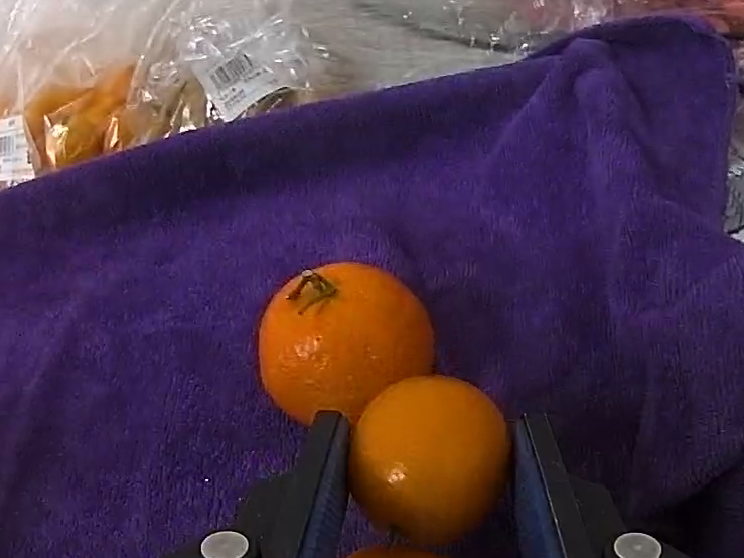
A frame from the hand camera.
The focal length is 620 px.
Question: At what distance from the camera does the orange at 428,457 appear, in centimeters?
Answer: 9.5 centimetres

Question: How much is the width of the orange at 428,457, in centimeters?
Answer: 2.8 centimetres

